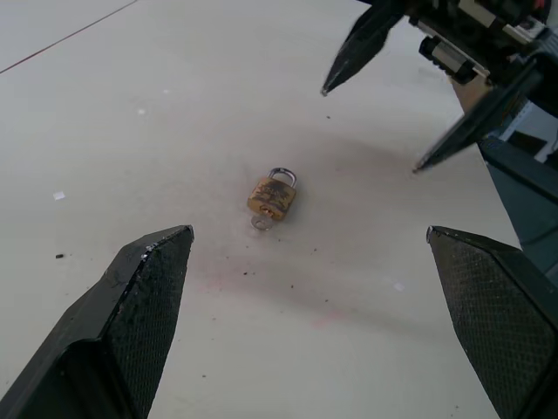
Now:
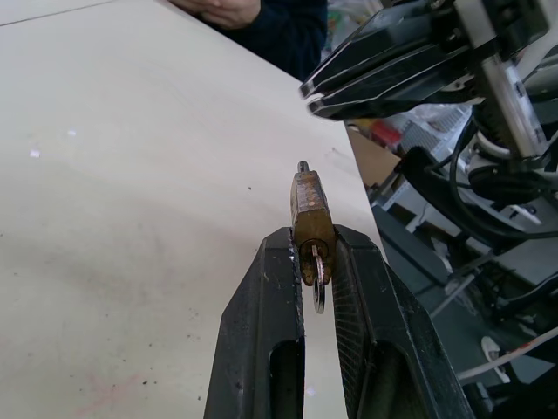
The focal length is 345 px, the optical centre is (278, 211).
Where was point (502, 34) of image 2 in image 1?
moved
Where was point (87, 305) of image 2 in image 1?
[198, 215]
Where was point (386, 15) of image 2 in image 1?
out of view
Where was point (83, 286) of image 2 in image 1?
[192, 203]
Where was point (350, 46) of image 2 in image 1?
out of view
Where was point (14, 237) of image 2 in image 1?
[138, 173]
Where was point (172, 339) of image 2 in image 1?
[268, 237]
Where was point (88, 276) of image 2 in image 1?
[195, 195]
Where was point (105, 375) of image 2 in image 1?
[218, 263]
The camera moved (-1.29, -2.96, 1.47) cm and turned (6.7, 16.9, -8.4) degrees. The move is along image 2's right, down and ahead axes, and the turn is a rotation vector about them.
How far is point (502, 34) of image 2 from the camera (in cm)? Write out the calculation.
In image 1: it moved, so can't triangulate
Depth: about 12.1 cm
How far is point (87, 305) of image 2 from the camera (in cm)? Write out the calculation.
In image 1: (198, 215)
Lens distortion: small
Corrected for the turn = (198, 215) rotated by (-6.7, -16.9, 8.4) degrees = (76, 237)
Shift in y = 237 - 305 = -68 px
Pixels from centre = 237 - 211 = 26 px
Depth = (focal length * move down - pixels from centre * move ahead) / shift = (345 * (-2.96) - 26 * 1.47) / (-68) = (-1021.2 - 38.22) / (-68) = -1059.42 / (-68) = 15.6 cm
